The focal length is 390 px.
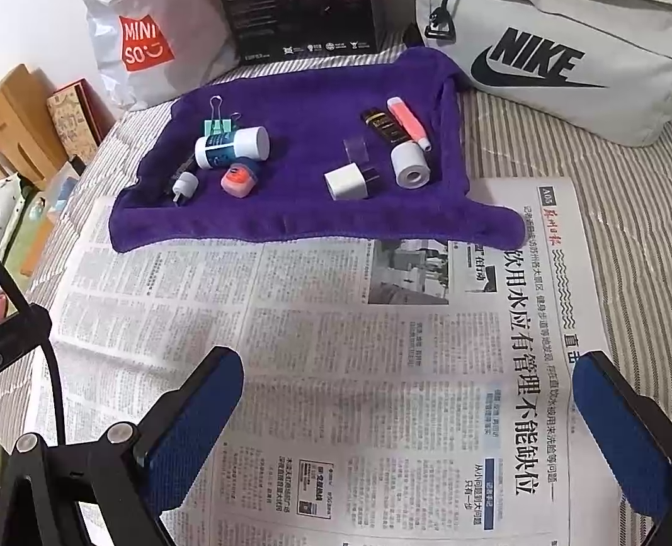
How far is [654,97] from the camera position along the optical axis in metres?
0.243

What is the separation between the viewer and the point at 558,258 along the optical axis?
0.267 m

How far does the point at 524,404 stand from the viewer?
22.1 centimetres

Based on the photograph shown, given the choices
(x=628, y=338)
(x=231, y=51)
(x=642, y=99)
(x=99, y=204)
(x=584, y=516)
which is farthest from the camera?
(x=231, y=51)

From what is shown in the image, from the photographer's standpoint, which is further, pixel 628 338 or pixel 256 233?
pixel 256 233

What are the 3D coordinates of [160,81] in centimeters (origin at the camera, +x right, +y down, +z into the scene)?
(-27.0, -26.7, 48.0)

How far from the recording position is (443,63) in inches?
14.08

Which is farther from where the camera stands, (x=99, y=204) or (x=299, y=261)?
(x=99, y=204)

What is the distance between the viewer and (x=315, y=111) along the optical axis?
1.370 feet

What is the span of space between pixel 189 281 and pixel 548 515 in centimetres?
34.0

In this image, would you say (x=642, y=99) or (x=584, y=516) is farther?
(x=642, y=99)

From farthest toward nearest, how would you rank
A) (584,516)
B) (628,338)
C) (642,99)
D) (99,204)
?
(99,204) > (642,99) > (628,338) > (584,516)

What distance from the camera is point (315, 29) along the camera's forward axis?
0.454m

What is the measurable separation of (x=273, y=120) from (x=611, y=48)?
372 millimetres

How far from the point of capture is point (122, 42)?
423mm

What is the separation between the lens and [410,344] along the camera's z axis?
267mm

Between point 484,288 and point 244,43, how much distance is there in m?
0.479

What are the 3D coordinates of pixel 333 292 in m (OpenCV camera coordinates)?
(-0.002, 0.015, 0.304)

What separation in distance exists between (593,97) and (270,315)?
1.188 feet

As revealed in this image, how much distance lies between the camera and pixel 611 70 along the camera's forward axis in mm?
254

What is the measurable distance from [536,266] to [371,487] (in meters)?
0.203

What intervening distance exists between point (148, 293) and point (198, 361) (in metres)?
0.101

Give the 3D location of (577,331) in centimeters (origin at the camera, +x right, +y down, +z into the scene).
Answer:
(17.1, 4.6, 23.8)
